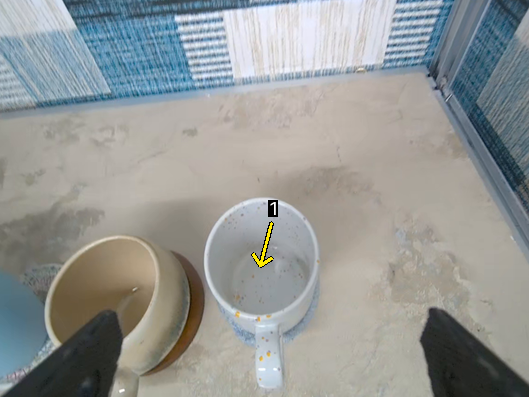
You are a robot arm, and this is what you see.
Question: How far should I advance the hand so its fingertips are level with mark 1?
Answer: 179 millimetres.

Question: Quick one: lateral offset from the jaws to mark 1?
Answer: 9 millimetres to the left.

